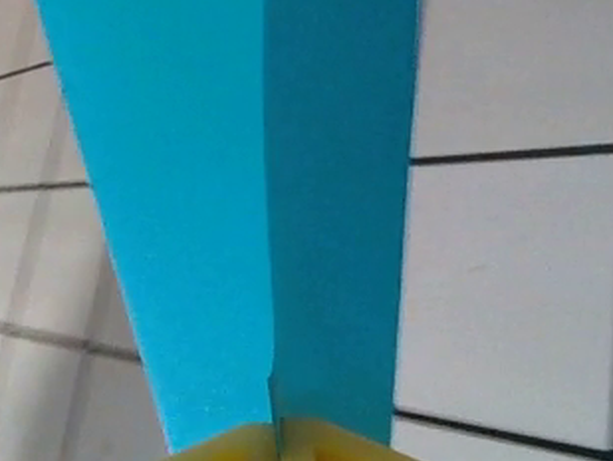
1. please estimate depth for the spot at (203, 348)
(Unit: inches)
4.9 in
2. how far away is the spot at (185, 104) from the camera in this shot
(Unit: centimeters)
11.6 cm
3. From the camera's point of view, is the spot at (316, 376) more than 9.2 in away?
nope
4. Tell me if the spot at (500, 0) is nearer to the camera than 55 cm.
yep
